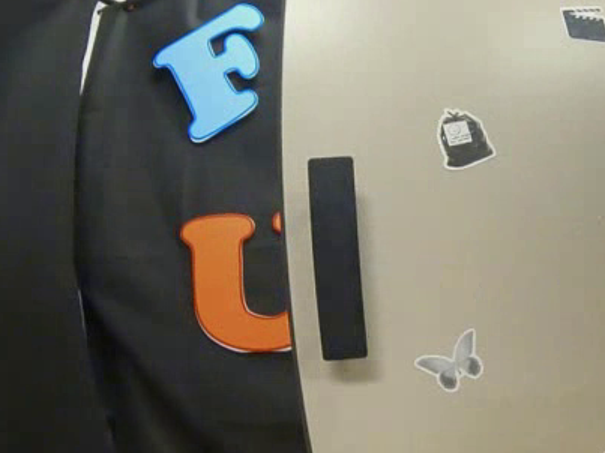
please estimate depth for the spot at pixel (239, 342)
The depth is 0.863 metres.
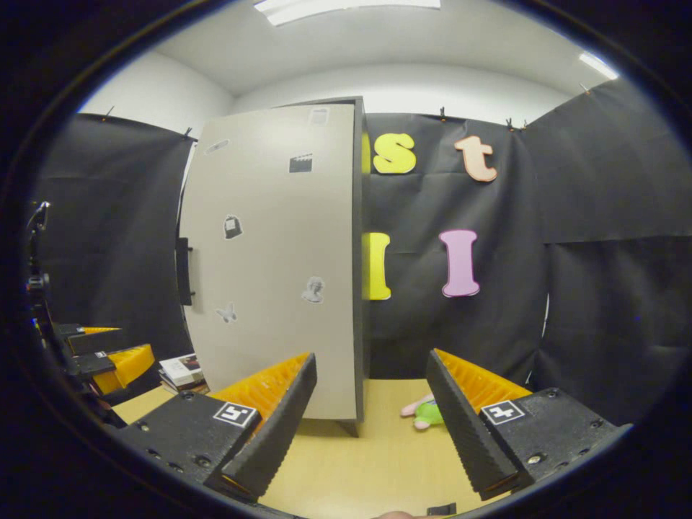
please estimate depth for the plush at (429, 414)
The depth is 0.460 metres.
